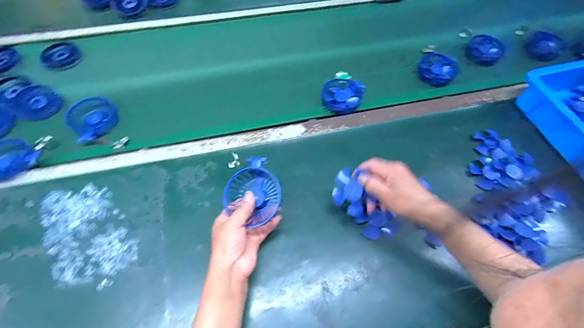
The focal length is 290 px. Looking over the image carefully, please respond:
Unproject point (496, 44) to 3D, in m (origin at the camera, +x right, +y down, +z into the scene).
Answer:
(0.520, -0.303, 0.733)

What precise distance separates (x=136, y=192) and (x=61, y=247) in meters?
0.133

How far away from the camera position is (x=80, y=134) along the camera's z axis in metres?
0.568

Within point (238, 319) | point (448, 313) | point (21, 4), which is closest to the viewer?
point (238, 319)

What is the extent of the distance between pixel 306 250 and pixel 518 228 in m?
0.364

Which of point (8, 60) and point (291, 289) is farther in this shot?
point (8, 60)

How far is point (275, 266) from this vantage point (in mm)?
458

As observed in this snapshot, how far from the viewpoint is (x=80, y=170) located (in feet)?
1.744

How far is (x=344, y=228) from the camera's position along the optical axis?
0.506 metres

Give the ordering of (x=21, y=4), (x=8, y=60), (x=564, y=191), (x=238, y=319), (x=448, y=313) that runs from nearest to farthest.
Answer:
(x=238, y=319)
(x=448, y=313)
(x=564, y=191)
(x=8, y=60)
(x=21, y=4)

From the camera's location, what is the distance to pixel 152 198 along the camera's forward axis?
502 mm

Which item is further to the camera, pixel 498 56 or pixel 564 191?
pixel 498 56

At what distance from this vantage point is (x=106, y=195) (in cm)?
50.5

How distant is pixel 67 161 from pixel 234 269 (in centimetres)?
40.9

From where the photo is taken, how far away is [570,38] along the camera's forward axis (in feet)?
2.633

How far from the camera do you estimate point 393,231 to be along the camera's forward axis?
49.5 cm

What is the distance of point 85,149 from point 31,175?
9.4 centimetres

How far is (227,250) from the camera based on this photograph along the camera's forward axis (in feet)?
1.272

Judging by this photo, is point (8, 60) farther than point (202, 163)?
Yes

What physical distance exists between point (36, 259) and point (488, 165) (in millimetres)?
798

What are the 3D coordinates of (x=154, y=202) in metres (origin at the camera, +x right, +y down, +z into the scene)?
(-0.236, 0.066, 0.498)

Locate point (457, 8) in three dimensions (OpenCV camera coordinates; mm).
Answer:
(611, -573, 1067)

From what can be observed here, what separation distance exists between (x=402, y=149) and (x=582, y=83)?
461 millimetres
